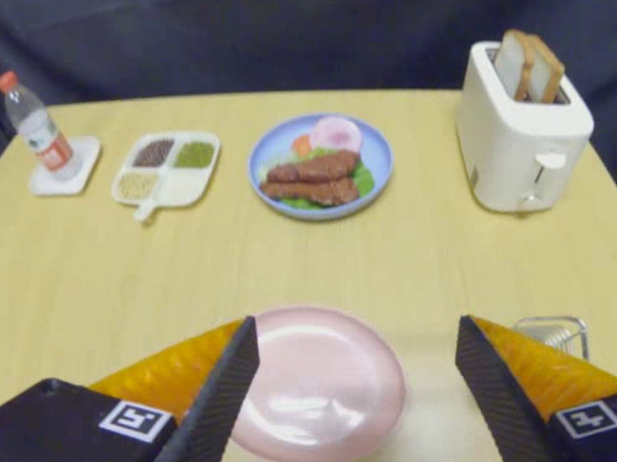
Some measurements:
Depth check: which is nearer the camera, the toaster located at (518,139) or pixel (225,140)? the toaster located at (518,139)
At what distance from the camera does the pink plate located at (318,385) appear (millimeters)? 373 millimeters
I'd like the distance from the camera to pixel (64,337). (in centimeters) 41.1 centimeters
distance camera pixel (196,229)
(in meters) 0.509 meters
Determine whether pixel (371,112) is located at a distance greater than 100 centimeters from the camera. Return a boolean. false
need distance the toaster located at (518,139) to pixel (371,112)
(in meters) 0.313 meters
